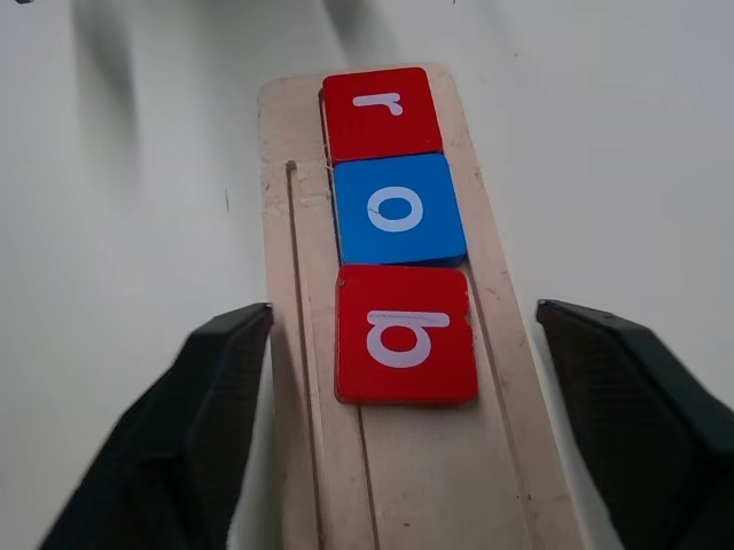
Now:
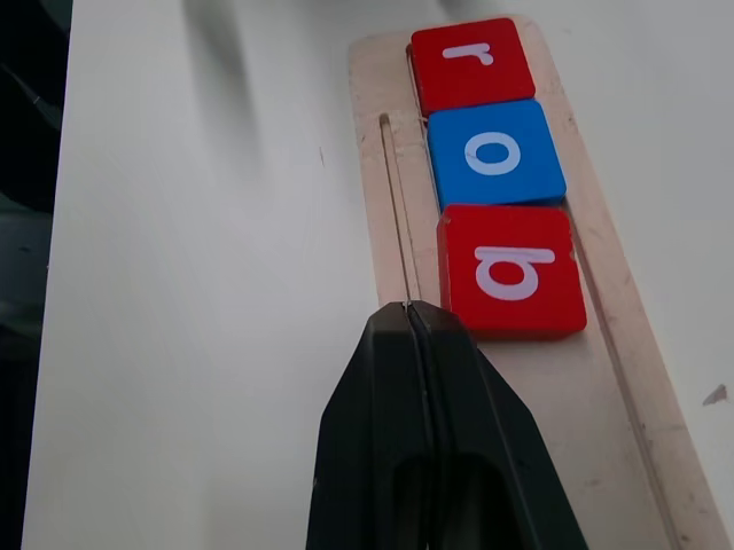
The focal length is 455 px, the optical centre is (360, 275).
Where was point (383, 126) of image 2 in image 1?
[291, 173]
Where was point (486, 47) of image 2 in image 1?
[397, 97]
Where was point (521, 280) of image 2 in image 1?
[413, 346]
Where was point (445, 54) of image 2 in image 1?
[355, 102]
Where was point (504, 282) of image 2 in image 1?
[395, 348]
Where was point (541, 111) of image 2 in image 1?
[447, 166]
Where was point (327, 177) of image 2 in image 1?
[232, 223]
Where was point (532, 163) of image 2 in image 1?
[434, 220]
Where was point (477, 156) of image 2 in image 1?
[380, 211]
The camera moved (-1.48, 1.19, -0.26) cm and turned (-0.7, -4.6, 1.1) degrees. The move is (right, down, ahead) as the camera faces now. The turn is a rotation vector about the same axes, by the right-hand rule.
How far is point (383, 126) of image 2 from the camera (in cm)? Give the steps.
Match in image 1: (291, 173)
Lens distortion: small
Without the rotation = (291, 173) rotated by (0.7, 4.6, -1.1) degrees = (326, 169)
Disparity in x = 326 − 383 = -57 px
Pixels from centre = 326 − 360 = -34 px
Depth = (focal length × move right − pixels from centre × move ahead) / disparity = (455 × (-1.48) − (-34) × (-0.26)) / (-57) = (-673.4 − 8.84) / (-57) = -682.24 / (-57) = 12.0 cm
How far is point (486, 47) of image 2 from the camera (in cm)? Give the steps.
Match in image 1: (397, 97)
Lens distortion: small
Without the rotation = (397, 97) rotated by (0.7, 4.6, -1.1) degrees = (431, 88)
Disparity in x = 431 − 486 = -55 px
Pixels from centre = 431 − 360 = 71 px
Depth = (focal length × move right − pixels from centre × move ahead) / disparity = (455 × (-1.48) − 71 × (-0.26)) / (-55) = (-673.4 − (-18.46)) / (-55) = -654.94 / (-55) = 11.9 cm
